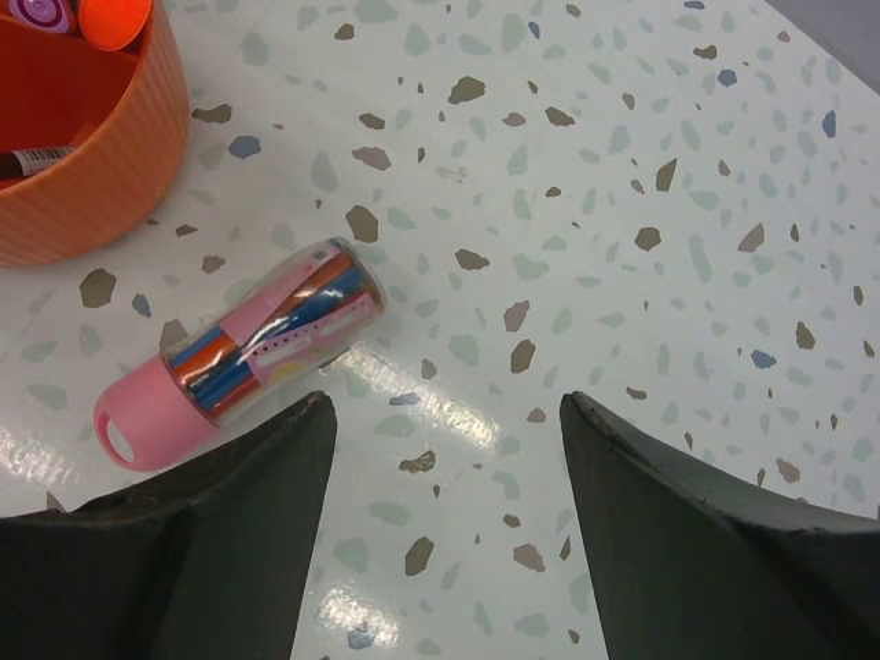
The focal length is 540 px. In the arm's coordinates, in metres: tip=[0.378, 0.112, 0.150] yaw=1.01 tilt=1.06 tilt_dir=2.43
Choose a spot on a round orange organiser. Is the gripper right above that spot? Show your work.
Round orange organiser: at (57, 90)
Where the gripper would land: (380, 414)
Offset right in the image ≈ -0.133 m
Offset up in the image ≈ 0.117 m
Image right, in the arm's axes = (cos(yaw), sin(yaw)) = (cos(1.01), sin(1.01)) = (0.532, 0.847)
Image up, in the arm's axes = (-sin(yaw), cos(yaw)) = (-0.847, 0.532)
Move = offset right × image right + offset up × image up = -0.133 × (0.532, 0.847) + 0.117 × (-0.847, 0.532) = (-0.170, -0.050) m
Goal = tip + move = (0.378, 0.112) + (-0.170, -0.050) = (0.208, 0.062) m
Length of the move = √((-0.170)² + (-0.050)²) = 0.177 m
Lined up (within 0.02 m)? 0.177 ≥ 0.02, so no
